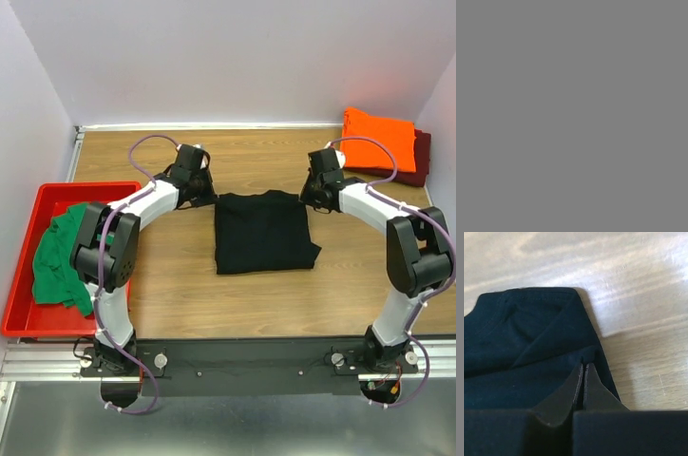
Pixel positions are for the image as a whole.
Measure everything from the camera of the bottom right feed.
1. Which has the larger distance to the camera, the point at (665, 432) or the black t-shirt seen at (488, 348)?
The black t-shirt seen at (488, 348) is more distant.
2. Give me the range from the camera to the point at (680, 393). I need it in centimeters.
Roughly 18.4 cm from the viewpoint.
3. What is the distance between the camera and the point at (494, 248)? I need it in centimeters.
Looks like 20.6 cm.
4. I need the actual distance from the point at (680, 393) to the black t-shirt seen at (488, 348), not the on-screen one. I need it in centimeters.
I get 16.3 cm.
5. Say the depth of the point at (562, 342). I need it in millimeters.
It's roughly 191 mm from the lens.
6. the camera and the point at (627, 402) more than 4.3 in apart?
yes
